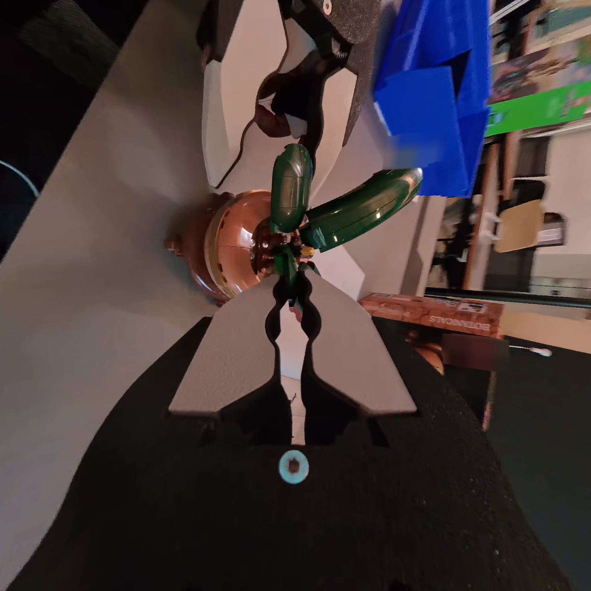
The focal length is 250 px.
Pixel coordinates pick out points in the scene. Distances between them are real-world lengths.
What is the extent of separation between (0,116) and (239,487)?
1.045 feet

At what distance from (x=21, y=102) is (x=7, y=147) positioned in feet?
0.14

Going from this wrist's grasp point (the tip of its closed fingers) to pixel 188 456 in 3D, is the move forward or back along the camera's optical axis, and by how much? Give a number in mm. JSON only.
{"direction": "back", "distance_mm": 93}

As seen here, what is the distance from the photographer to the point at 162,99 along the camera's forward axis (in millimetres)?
172

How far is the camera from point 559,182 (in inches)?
155.76

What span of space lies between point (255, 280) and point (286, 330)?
0.14 metres

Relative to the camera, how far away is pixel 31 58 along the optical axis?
219mm

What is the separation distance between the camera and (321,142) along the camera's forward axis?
166 mm

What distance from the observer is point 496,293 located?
137.1cm

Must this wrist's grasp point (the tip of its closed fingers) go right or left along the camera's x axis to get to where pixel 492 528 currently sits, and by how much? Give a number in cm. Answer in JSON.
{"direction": "right", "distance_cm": 3.5}

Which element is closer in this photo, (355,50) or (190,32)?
(355,50)

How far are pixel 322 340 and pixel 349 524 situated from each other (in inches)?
1.89

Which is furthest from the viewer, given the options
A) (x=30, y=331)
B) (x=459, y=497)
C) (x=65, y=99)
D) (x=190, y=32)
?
(x=65, y=99)

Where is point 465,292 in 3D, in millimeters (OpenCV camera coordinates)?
(997, -15, 1453)

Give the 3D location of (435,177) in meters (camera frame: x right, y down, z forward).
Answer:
(0.272, -0.230, 0.483)

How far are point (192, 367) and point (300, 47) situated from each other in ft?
0.66

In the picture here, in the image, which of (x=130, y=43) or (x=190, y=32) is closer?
(x=130, y=43)

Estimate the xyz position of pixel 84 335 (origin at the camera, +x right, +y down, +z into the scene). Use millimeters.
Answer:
(-132, 25, 155)

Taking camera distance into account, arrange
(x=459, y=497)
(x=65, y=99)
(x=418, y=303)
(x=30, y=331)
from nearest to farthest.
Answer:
(x=459, y=497) < (x=30, y=331) < (x=65, y=99) < (x=418, y=303)

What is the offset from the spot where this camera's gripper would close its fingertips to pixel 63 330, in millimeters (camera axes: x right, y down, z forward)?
(-137, 31, 4)

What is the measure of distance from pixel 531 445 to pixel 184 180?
1.718 feet

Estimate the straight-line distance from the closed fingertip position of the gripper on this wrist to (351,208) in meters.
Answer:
0.06

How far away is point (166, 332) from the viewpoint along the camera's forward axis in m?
0.19

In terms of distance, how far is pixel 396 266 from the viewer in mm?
538

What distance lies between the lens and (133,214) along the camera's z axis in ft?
0.55

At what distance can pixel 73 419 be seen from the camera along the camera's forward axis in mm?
156

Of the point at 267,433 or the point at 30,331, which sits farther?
the point at 267,433
